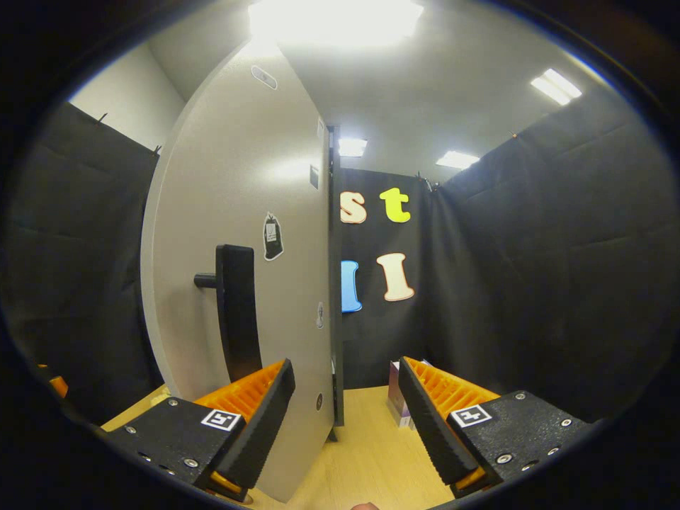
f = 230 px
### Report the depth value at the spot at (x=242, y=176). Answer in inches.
Estimated at 8 in.

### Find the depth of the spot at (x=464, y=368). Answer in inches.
Its depth is about 33 in.

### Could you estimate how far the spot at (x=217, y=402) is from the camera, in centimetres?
8 cm, roughly.

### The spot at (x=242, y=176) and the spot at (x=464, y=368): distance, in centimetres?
That's roughly 118 cm.

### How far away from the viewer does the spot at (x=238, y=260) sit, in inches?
Roughly 5 in from the viewpoint.

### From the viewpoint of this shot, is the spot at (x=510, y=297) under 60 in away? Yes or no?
Yes

